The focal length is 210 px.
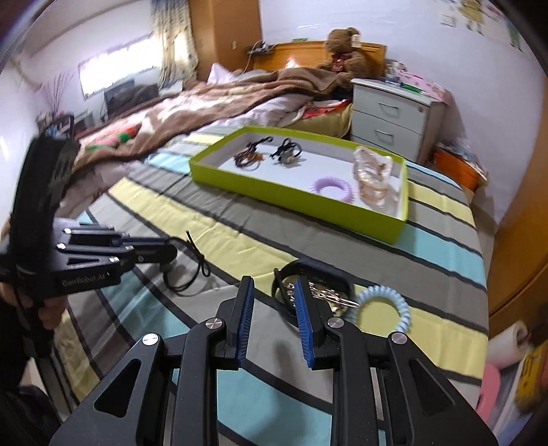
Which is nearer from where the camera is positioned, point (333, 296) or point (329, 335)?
point (329, 335)

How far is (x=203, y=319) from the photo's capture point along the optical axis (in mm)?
151

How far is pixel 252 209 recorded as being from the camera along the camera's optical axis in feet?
0.779

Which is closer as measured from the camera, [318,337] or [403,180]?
[318,337]

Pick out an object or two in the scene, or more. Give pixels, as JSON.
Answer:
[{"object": "cord necklace", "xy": [201, 265]}, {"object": "light blue coil hair tie", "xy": [384, 305]}]

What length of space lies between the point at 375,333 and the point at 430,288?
0.244ft

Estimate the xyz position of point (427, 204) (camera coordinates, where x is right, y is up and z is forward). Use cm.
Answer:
(21.0, 3.5, 22.8)

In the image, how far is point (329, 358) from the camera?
2.53 inches

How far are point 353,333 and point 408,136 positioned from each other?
96.9 cm

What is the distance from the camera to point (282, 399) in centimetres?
10.7

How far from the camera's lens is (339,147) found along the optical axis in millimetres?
297

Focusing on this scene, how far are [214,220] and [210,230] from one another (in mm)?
16

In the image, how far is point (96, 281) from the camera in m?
0.098

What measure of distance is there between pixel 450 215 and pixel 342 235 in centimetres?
17.5

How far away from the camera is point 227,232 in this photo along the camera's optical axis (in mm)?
214

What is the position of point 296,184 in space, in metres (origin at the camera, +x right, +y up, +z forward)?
(0.030, 0.057, 0.261)

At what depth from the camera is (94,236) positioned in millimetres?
143

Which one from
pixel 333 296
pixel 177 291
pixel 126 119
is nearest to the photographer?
pixel 333 296
